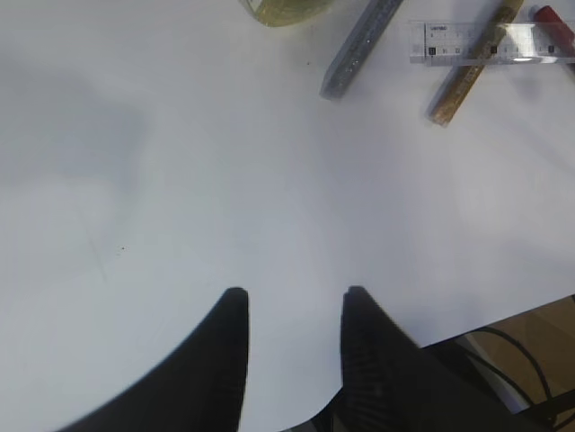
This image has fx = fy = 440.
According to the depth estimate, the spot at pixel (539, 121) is 357 millimeters from the camera.
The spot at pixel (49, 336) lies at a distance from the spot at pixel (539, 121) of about 388 millimeters.
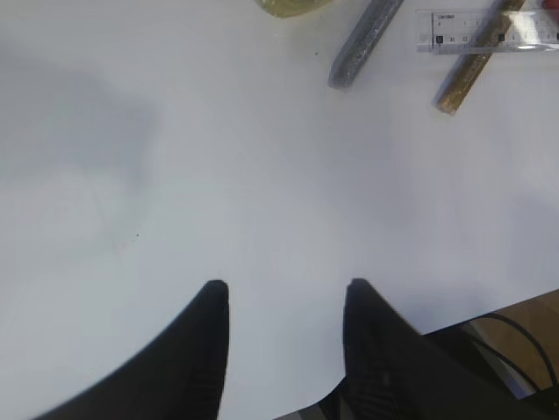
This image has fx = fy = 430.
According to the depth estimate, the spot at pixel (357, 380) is 106 millimeters from the camera.
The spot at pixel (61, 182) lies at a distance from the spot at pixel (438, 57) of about 277 millimeters.
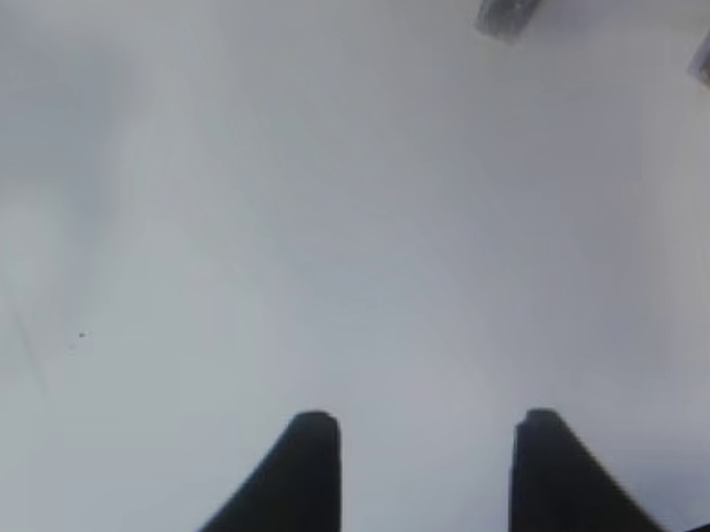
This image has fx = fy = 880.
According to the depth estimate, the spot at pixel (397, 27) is 300 millimeters from the camera.
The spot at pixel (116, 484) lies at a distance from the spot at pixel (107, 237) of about 82 millimeters.
